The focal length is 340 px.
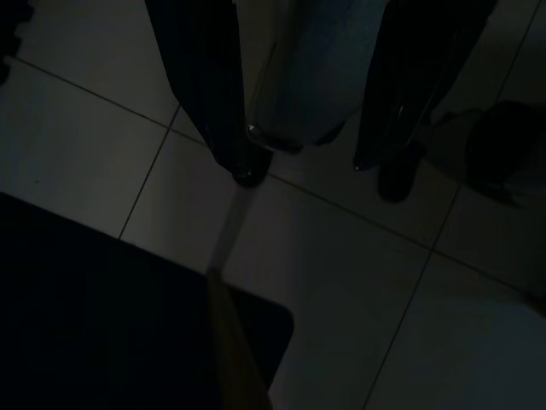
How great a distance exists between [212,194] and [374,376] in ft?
1.68

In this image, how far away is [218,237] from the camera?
652mm

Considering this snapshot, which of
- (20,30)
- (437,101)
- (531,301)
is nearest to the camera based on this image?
(437,101)

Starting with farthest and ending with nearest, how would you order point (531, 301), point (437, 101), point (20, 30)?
point (531, 301)
point (20, 30)
point (437, 101)

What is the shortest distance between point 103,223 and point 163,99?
0.841ft

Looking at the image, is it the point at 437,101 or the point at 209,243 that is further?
the point at 209,243

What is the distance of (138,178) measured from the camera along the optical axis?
63.1 cm

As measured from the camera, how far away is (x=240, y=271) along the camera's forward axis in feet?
2.16

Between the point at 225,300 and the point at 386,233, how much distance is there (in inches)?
13.96

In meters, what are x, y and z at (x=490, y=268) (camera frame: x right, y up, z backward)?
(0.461, -0.123, -0.713)

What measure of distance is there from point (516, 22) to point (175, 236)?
810 mm

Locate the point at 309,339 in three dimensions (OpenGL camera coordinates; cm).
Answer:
(7.3, -26.3, -69.1)

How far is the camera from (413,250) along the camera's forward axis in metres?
0.69

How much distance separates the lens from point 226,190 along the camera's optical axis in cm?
64.8

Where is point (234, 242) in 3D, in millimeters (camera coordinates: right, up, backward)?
(-76, -60, -655)

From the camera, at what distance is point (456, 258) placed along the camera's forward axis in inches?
27.66

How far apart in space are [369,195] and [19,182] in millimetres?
658

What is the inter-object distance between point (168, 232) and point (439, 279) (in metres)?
0.56

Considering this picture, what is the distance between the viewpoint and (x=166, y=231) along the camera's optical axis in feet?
2.11

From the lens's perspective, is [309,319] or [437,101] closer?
[437,101]

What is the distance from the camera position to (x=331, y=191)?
0.67m

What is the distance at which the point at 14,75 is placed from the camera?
1.959 feet
